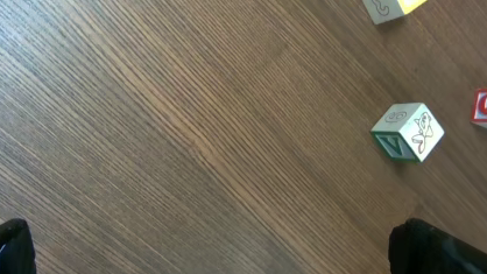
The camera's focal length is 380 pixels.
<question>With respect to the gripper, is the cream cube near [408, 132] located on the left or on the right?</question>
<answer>It's right for the cream cube near [408, 132].</answer>
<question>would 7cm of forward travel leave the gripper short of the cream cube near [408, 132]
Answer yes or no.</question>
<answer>Yes</answer>
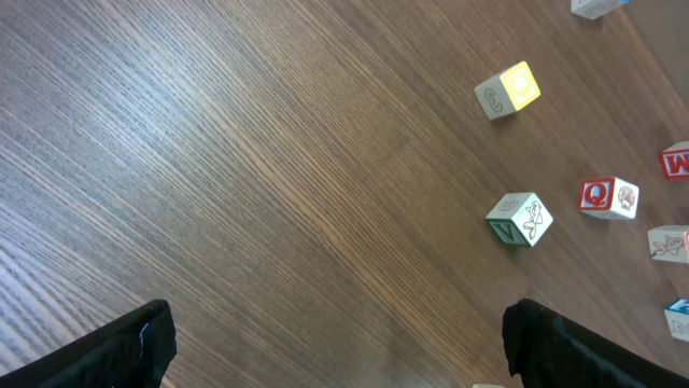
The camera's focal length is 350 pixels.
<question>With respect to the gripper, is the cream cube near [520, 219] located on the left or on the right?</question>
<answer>It's right for the cream cube near [520, 219].</answer>
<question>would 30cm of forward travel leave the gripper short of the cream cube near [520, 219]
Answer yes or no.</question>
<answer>No</answer>
